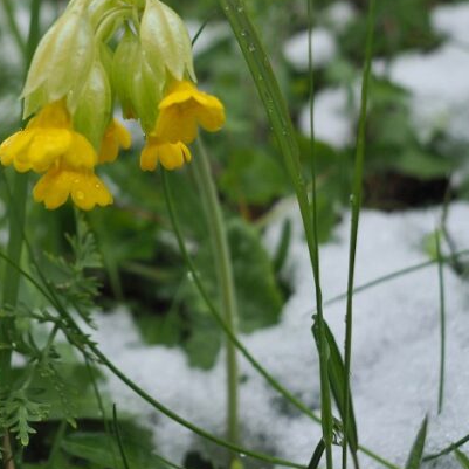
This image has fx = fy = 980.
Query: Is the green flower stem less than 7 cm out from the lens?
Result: nope
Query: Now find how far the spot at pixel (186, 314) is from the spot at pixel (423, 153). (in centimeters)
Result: 5.8 cm
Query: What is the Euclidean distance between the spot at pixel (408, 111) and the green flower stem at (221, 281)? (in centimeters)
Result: 8.1 cm
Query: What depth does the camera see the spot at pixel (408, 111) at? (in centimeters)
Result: 20.6 cm
